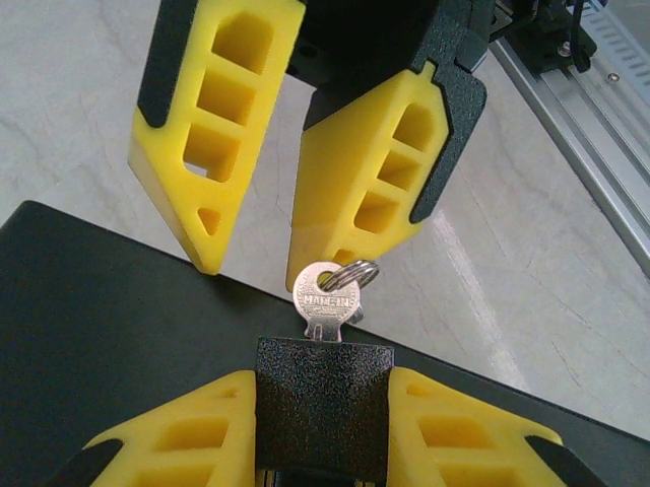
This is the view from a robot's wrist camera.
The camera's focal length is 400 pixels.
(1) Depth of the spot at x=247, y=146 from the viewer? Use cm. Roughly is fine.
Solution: 9 centimeters
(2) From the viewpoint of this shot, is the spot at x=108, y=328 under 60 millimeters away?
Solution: no
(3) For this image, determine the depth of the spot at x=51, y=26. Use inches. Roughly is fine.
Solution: 16 inches
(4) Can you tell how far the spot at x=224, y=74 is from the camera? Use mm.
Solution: 80 millimeters
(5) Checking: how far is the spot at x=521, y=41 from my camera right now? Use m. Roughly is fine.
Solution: 0.38 meters
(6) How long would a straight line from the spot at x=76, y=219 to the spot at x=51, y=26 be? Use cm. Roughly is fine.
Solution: 41 centimeters
